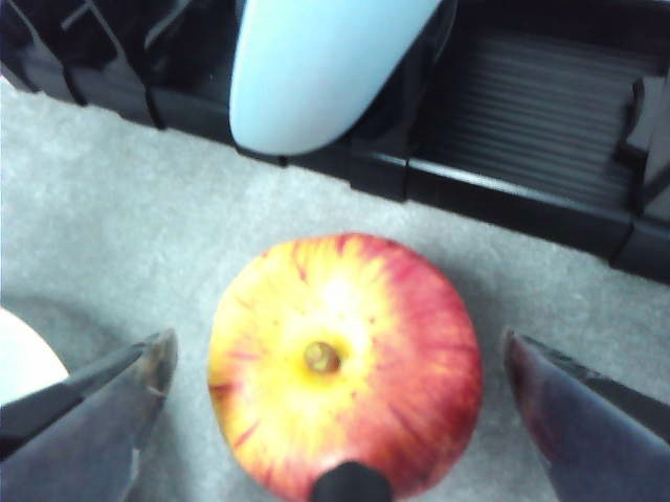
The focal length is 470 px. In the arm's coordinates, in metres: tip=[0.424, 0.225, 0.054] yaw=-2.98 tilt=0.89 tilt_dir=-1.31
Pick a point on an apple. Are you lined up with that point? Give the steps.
Apple: at (345, 361)
Spot straight below the gripper: (343, 340)
Error right in the image ≈ 0.003 m
Error up in the image ≈ -0.013 m
Image right, in the arm's axes = (cos(yaw), sin(yaw)) = (cos(-2.98), sin(-2.98)) = (-0.987, -0.161)
Image up, in the arm's axes = (-sin(yaw), cos(yaw)) = (0.161, -0.987)
Move = error right · image right + error up · image up = 0.003 · (-0.987, -0.161) + (-0.013) · (0.161, -0.987) = (-0.005, 0.012) m
Target = tip + move = (0.424, 0.225) + (-0.005, 0.012) = (0.419, 0.237) m
Length of the move = √((-0.005)² + 0.012²) = 0.013 m
Lined up (within 0.02 m)? 0.013 < 0.02, so yes
